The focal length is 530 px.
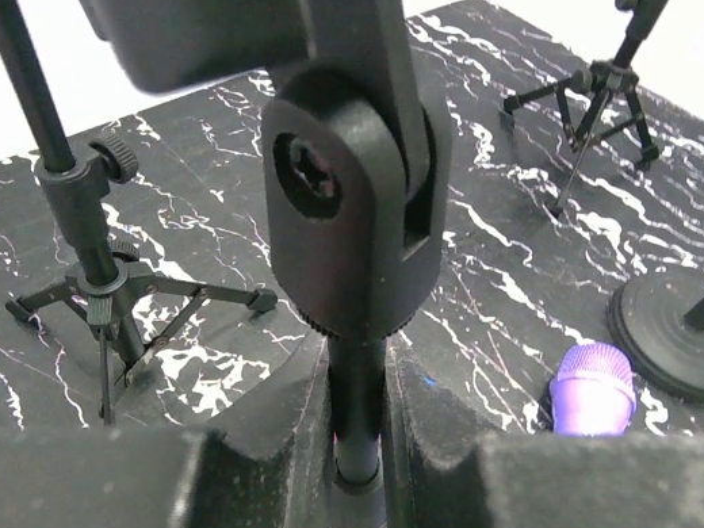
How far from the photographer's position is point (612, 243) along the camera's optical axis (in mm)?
450

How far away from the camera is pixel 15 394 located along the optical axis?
0.31 metres

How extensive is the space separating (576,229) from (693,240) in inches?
4.43

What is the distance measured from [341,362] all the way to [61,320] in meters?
0.30

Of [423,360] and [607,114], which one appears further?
[607,114]

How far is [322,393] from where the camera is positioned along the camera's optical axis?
96mm

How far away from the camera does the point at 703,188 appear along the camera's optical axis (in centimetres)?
51.3

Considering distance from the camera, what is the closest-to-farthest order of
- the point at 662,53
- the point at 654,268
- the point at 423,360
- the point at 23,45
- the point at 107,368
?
the point at 23,45 < the point at 107,368 < the point at 423,360 < the point at 654,268 < the point at 662,53

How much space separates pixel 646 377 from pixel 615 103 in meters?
0.36

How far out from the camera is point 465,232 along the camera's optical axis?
0.44 meters

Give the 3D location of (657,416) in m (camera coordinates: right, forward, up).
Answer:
(0.207, 0.349, -0.103)

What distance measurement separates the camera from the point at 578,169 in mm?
509

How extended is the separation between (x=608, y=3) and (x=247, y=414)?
73.4cm

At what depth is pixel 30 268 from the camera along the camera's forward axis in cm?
36.7

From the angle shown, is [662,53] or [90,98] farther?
[662,53]

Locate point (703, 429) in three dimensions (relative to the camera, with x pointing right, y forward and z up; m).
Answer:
(0.237, 0.347, -0.112)

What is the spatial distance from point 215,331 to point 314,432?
11.23 inches

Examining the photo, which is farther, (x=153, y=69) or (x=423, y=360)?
(x=423, y=360)

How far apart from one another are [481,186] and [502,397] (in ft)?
0.68

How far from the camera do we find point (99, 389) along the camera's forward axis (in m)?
0.32

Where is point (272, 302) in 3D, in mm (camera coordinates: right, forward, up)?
(-54, 364, -26)

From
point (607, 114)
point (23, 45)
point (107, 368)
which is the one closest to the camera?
point (23, 45)

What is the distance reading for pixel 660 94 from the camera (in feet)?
2.08
